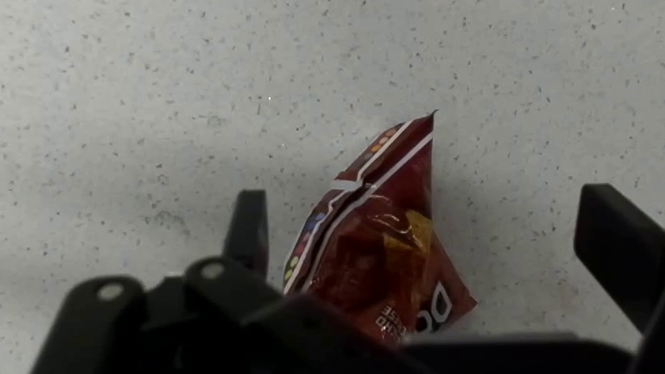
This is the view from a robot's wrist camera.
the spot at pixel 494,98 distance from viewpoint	0.33 m
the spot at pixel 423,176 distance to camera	0.29 m
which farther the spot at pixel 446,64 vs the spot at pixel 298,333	The spot at pixel 446,64
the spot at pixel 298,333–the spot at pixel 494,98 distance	0.27 m
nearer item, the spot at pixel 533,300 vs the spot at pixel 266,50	The spot at pixel 266,50
